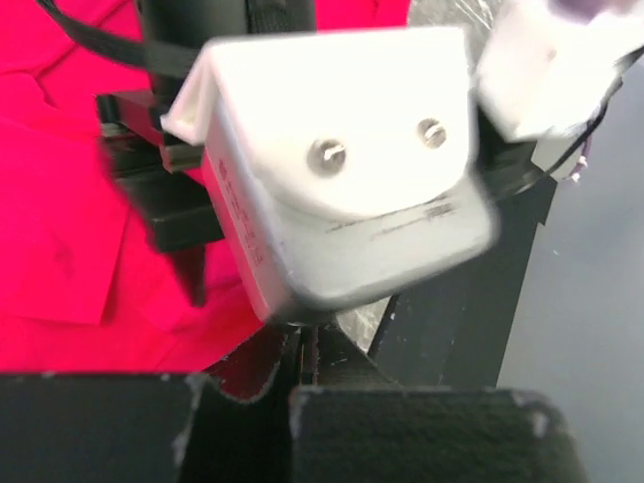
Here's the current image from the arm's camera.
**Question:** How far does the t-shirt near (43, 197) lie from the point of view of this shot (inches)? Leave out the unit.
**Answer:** 12.4

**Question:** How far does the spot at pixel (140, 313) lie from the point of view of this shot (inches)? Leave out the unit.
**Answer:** 12.5

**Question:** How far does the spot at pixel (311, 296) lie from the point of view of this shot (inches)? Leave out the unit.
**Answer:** 3.0

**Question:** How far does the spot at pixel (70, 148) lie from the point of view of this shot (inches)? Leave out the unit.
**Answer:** 13.1

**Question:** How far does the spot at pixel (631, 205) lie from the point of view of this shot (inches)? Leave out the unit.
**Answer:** 21.6

